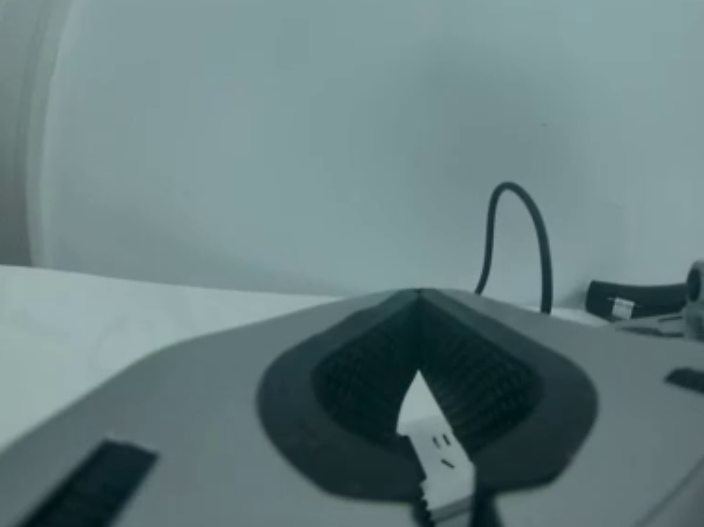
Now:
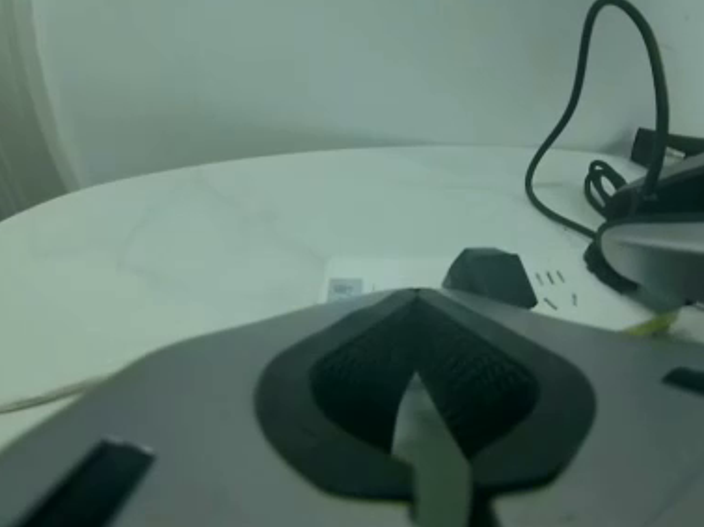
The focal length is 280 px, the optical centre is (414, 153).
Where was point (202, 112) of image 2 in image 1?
[185, 205]
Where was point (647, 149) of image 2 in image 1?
[593, 295]
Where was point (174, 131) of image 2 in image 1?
[155, 212]
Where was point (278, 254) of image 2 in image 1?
hidden
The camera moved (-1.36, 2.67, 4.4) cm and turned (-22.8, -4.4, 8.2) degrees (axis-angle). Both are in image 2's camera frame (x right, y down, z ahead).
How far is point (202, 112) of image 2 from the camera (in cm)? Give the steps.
Match in image 1: (185, 205)
Lens distortion: too large to triangulate
Estimated depth: about 26.7 cm
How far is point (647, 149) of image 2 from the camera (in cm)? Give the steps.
Match in image 1: (593, 295)
Lens distortion: too large to triangulate
Estimated depth: about 31.0 cm
